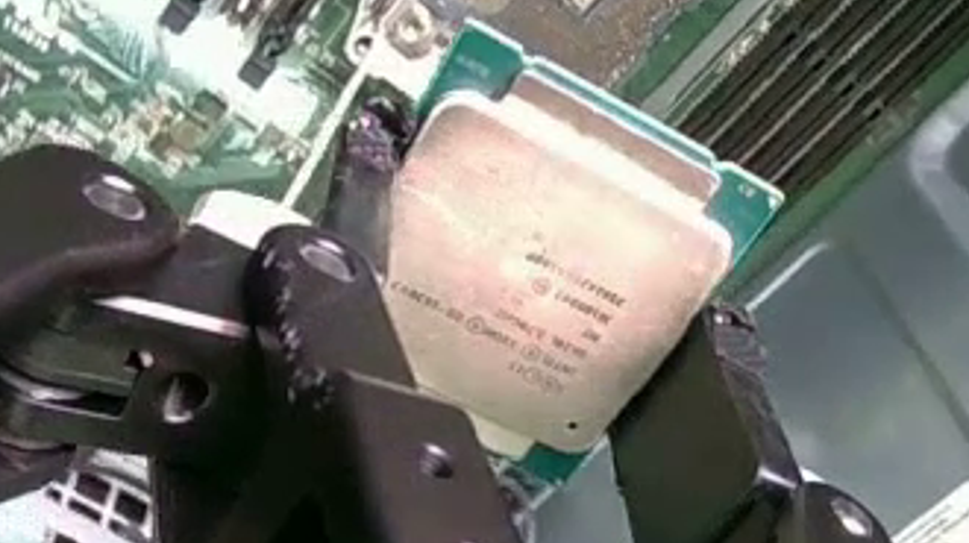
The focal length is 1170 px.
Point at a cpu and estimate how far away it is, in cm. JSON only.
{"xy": [547, 248], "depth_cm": 14.3}
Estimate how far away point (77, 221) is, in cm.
9.9
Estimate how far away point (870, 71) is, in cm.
27.7
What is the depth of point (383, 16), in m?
0.265
